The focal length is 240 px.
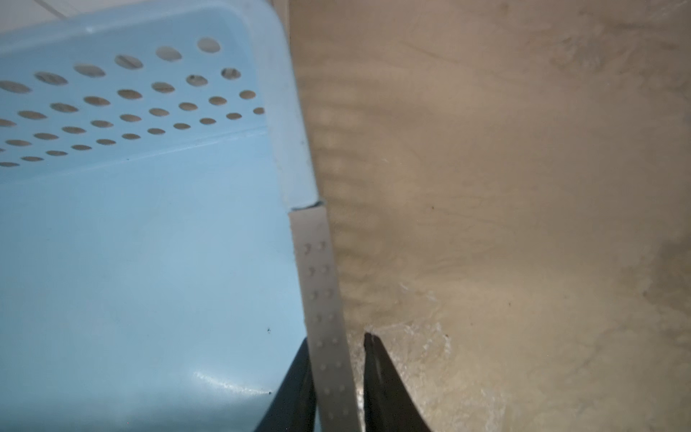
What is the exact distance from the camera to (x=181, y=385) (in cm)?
15.5

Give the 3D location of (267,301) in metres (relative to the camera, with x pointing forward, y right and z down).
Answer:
(0.152, -0.046, 0.051)

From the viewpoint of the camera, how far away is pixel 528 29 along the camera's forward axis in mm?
152

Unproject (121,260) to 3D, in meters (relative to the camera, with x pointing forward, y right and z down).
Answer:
(0.159, -0.145, 0.029)

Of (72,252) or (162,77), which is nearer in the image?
(162,77)

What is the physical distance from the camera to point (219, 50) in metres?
0.093

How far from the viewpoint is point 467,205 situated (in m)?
0.153

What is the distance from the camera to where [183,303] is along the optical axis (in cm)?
15.5

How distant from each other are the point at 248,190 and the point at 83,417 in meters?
0.179

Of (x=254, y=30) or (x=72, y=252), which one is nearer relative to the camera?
(x=254, y=30)

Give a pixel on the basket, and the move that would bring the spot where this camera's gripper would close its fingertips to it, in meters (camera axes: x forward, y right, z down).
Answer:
[288, 150], offset (-0.022, -0.016, -0.068)

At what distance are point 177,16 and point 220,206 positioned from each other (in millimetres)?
98

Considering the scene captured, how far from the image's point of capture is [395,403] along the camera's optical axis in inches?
2.49

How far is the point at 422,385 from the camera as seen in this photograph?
0.153 meters

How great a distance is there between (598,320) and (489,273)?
71 millimetres

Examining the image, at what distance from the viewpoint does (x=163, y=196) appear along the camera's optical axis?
0.157 metres

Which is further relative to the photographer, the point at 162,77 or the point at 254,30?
the point at 162,77

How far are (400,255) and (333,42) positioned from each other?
0.440 ft
